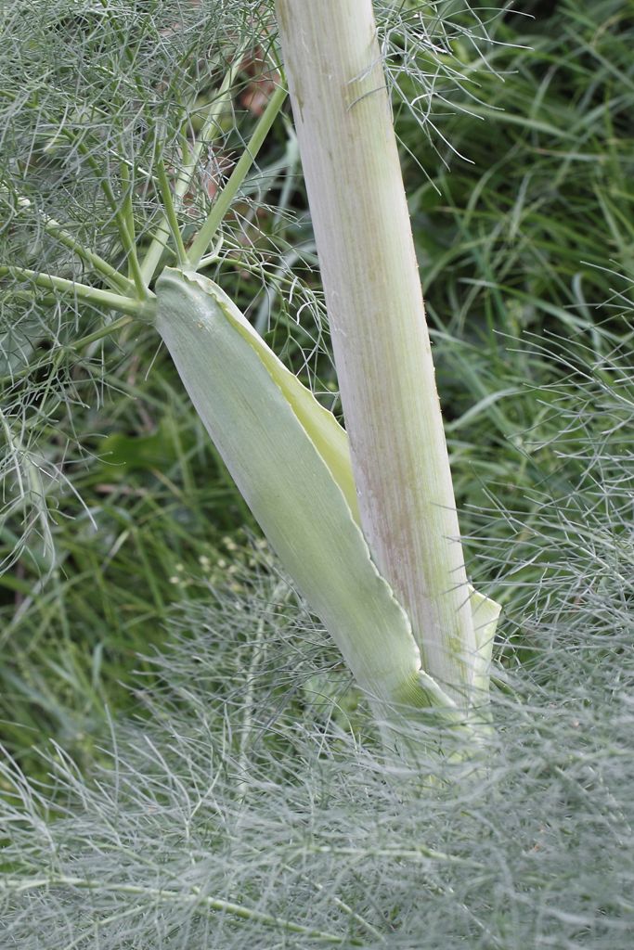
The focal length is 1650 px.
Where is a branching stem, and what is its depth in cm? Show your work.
Pixel: (235, 179)
Edges: (191, 266), (282, 87)
Size in pixels = sqrt((282 - 191)**2 + (266 - 87)**2) = 201 px
Actual size ~ 5.4 cm
Distance = focal length * actual size / size in pixels = 1650 * 5.4 / 201 = 44.3 cm
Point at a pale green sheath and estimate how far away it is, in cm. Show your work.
Pixel: (296, 485)
Edges: (167, 269), (457, 713)
Size in pixels = sqrt((457 - 167)**2 + (713 - 269)**2) = 530 px
Actual size ~ 14.0 cm
Distance = focal length * actual size / size in pixels = 1650 * 14.0 / 530 = 43.6 cm
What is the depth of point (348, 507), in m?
0.429
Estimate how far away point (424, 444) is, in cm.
42.6
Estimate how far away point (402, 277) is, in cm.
42.0
